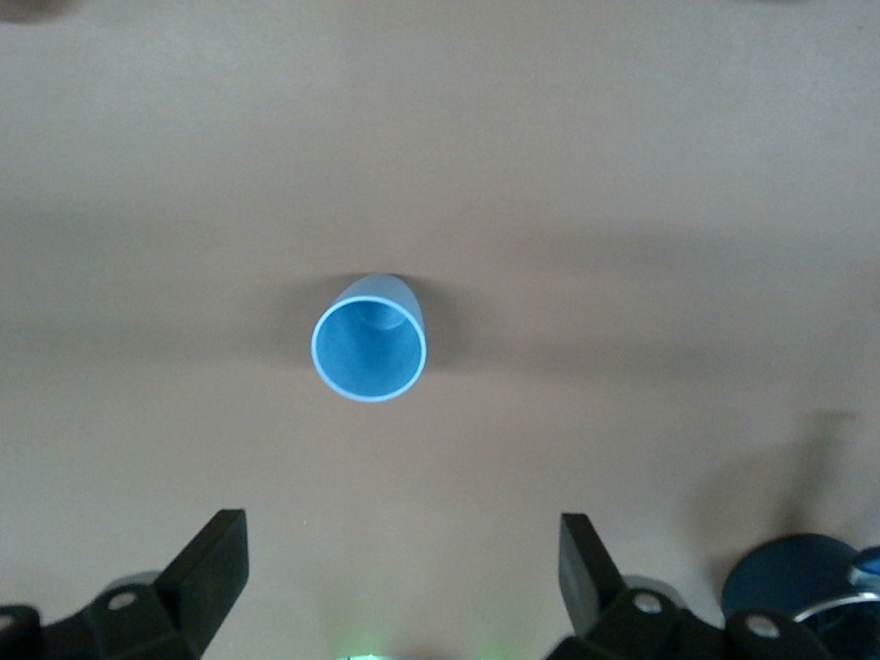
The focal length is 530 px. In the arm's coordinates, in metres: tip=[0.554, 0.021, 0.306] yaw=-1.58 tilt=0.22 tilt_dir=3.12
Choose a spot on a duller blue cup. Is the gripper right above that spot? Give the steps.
Duller blue cup: pixel (367, 340)
Spot straight below the gripper: (427, 281)
Error right in the picture: about -0.050 m
Error up in the picture: about -0.044 m
Picture right, in the arm's axes = (cos(yaw), sin(yaw)) = (cos(-1.58), sin(-1.58)) = (-0.009, -1.000)
Picture up, in the arm's axes = (-sin(yaw), cos(yaw)) = (1.000, -0.009)
Move = error right * picture right + error up * picture up = -0.050 * (-0.009, -1.000) + (-0.044) * (1.000, -0.009) = (-0.044, 0.050) m
New position = tip + move = (0.554, 0.021) + (-0.044, 0.050) = (0.510, 0.071) m
Distance to move = sqrt((-0.044)^2 + 0.050^2) = 0.067 m
Lined up (within 0.02 m)? 0.067 >= 0.02, so no
